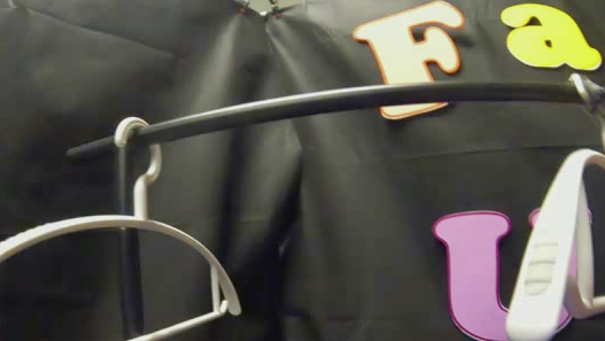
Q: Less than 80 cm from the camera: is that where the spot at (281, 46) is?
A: no
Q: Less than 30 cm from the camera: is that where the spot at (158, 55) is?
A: no
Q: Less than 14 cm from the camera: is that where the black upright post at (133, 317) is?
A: no
